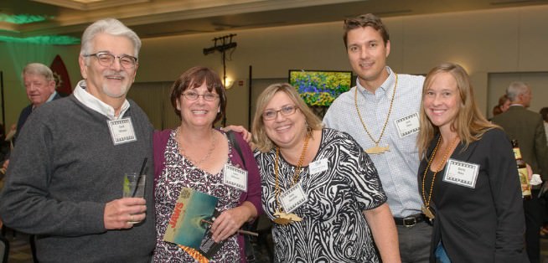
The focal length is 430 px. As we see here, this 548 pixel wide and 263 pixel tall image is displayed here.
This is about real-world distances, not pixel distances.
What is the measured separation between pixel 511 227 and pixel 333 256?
2.34ft

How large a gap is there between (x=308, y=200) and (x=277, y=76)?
9.55m

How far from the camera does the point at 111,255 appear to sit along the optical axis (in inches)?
63.9

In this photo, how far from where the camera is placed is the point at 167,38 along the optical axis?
1288cm

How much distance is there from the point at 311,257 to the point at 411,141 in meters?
0.79

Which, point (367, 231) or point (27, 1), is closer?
point (367, 231)

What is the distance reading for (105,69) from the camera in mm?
1681

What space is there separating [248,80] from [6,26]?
286 inches

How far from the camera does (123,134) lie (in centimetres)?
170

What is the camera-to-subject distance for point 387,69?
92.4 inches

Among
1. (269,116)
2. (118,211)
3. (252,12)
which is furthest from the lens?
(252,12)

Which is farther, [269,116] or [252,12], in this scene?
[252,12]

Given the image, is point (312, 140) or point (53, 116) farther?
point (312, 140)

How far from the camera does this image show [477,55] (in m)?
8.76

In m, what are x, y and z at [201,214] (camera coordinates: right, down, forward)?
(-0.31, 0.35, 1.84)

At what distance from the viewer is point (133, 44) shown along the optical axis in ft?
5.78

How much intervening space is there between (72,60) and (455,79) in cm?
1496

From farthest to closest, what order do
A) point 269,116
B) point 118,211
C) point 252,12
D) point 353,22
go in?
1. point 252,12
2. point 353,22
3. point 269,116
4. point 118,211

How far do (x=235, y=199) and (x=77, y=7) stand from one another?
9780mm

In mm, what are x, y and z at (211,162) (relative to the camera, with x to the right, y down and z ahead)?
(-285, 140, 1977)

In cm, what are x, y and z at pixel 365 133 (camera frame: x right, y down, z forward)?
(47, 1, 224)

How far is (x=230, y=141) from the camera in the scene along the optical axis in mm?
2072

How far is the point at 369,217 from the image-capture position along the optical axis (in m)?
1.88
